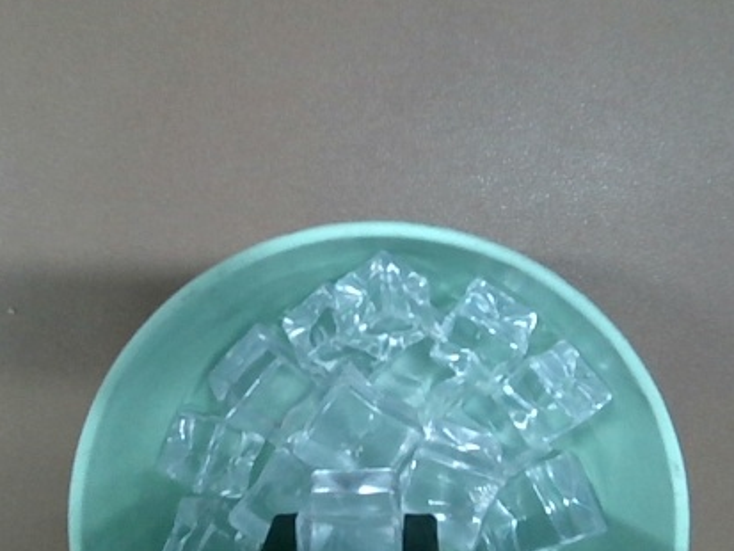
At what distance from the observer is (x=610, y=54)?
191 millimetres

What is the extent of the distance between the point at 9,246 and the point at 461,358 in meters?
0.13

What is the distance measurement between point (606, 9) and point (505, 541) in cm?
14.6

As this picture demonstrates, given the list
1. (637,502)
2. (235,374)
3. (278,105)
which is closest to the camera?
(637,502)

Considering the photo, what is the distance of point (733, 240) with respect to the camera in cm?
19.0

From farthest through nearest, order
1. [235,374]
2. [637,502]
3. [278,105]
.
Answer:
1. [278,105]
2. [235,374]
3. [637,502]

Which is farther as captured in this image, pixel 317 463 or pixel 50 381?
pixel 50 381

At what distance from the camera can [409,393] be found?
171mm

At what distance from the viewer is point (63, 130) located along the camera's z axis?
201 mm

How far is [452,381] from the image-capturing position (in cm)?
16.9

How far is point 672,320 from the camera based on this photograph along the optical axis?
19.2 centimetres

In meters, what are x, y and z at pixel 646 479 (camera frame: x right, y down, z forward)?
(0.062, 0.046, 0.149)

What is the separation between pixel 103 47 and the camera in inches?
7.84

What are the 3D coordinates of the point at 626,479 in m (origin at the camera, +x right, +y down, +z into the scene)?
(0.061, 0.048, 0.156)

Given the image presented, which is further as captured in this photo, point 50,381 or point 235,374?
point 50,381

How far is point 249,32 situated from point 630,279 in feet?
0.42

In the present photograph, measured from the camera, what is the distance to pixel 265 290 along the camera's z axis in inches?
6.56

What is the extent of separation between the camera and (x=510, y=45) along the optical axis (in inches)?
7.57

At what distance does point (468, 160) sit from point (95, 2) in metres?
0.11

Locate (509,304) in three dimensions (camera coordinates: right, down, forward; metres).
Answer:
(0.033, 0.007, 0.160)

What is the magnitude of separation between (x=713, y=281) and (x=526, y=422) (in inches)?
2.85

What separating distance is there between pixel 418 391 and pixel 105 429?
2.89 inches
